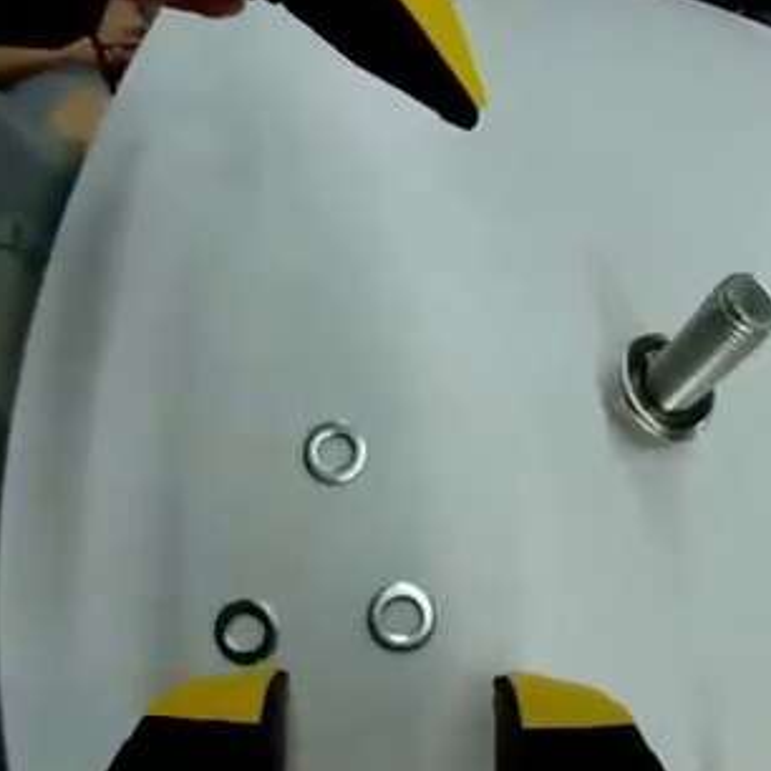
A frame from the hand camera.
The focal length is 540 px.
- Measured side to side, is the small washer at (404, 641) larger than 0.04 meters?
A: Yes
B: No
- B
